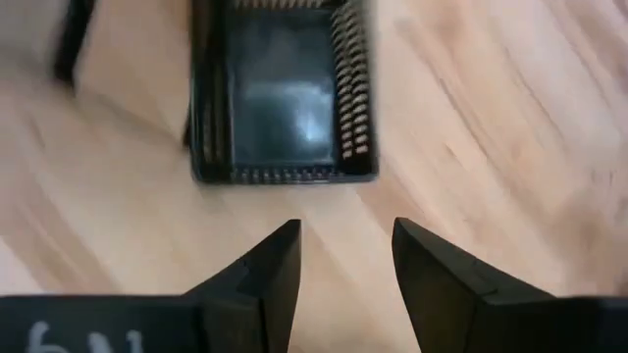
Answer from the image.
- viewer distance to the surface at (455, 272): 6.9 centimetres.
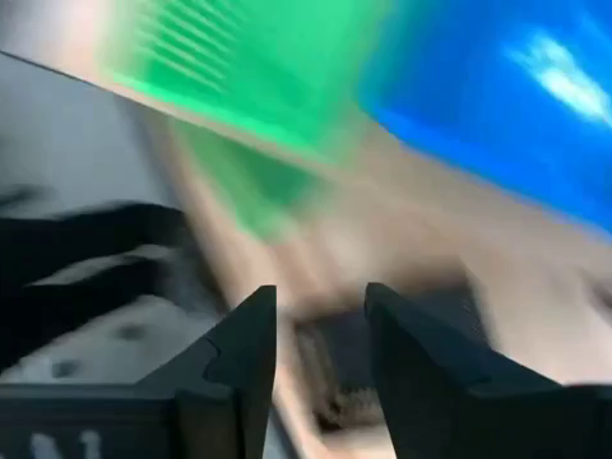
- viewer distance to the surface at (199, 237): 44.0 centimetres.
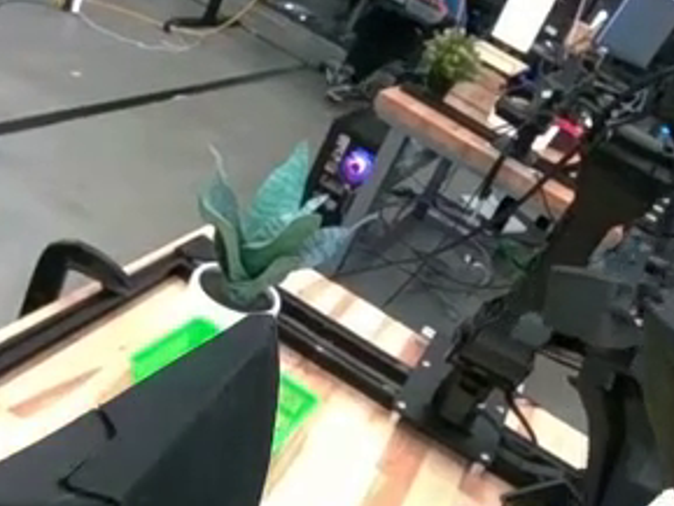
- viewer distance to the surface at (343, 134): 288.1 centimetres.
